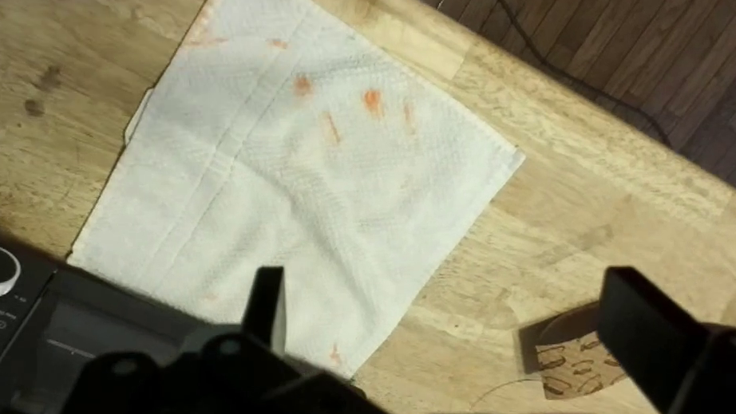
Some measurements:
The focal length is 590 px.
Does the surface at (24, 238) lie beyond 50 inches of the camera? No.
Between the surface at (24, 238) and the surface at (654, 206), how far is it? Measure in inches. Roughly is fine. 21 inches.
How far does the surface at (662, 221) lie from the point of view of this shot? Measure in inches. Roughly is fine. 21 inches.
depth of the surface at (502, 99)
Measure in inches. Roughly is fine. 19 inches.
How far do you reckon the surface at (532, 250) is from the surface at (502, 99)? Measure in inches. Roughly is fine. 6 inches.
